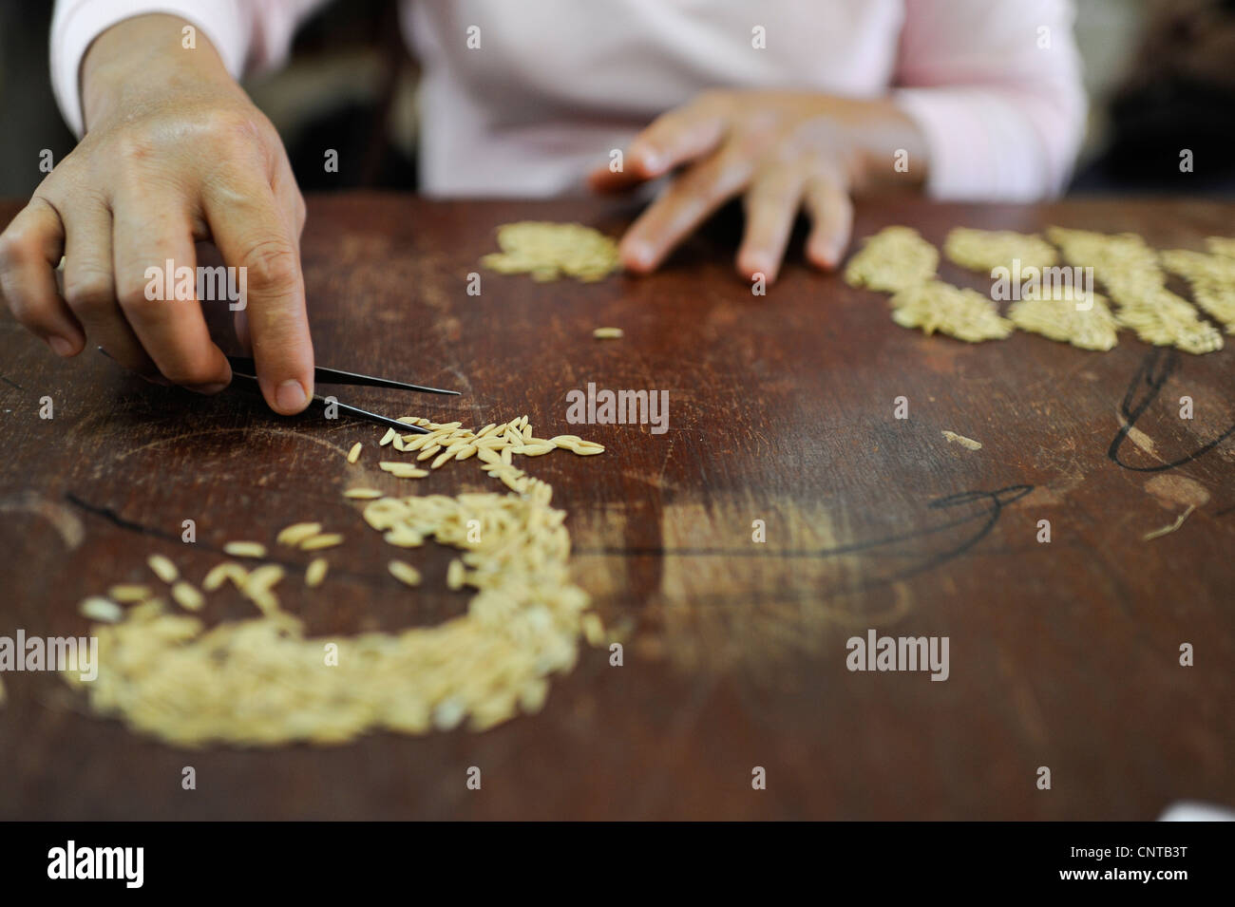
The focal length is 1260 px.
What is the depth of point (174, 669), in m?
0.27
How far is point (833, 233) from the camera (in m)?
0.47
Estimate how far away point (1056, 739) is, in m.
0.27
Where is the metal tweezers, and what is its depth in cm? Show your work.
Pixel: (333, 376)
Edges: (99, 347), (457, 394)
Size in the image = √((457 − 99)² + (394 − 347)²) = 361 px
Actual size ≈ 10.5 cm
Distance from the camera = focal length × actual size / size in the image = 1260 × 10.5 / 361 = 36.6 cm
